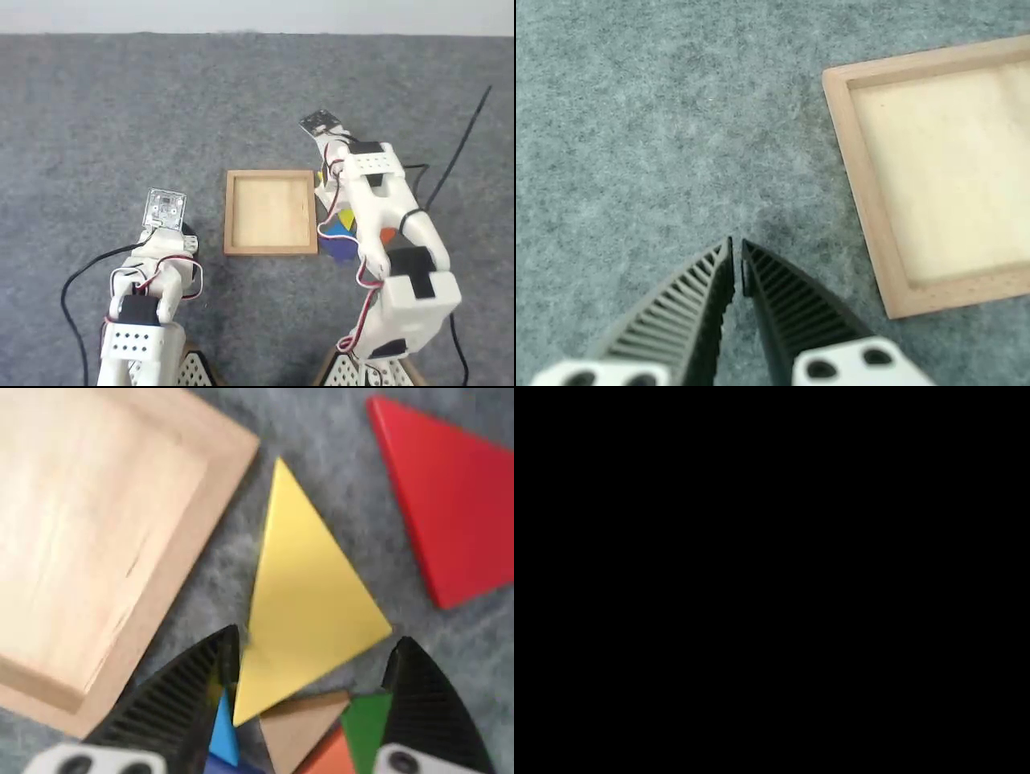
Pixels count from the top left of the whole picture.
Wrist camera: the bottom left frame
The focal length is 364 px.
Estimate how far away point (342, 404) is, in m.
0.105
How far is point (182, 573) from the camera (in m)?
0.113
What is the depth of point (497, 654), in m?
0.134
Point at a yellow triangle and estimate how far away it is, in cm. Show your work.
Position in the image: (309, 590)
Opposite edges: (253, 590), (382, 612)
Size in pixels = sqrt((382 - 253)^2 + (612 - 590)^2) = 131 px
Actual size ≈ 4.2 cm
Depth = focal length * actual size / size in pixels = 364 * 4.2 / 131 = 11.7 cm
